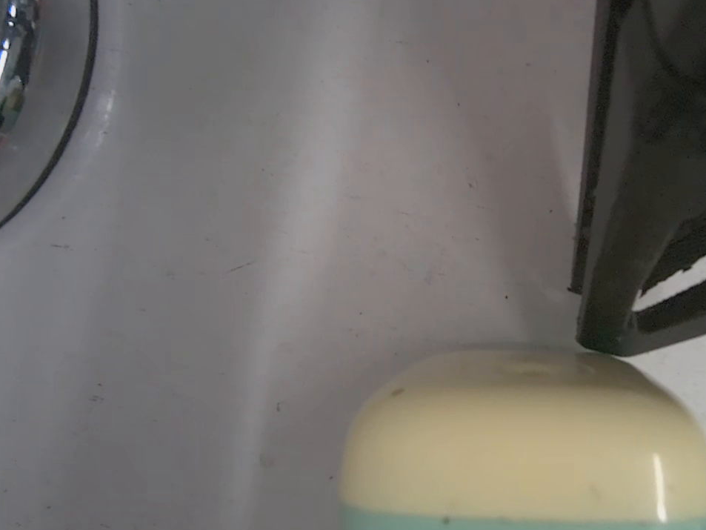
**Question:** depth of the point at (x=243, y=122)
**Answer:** around 0.174 meters

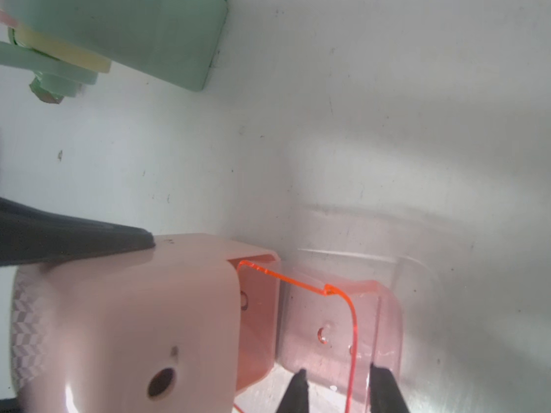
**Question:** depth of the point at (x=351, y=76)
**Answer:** around 0.136 meters

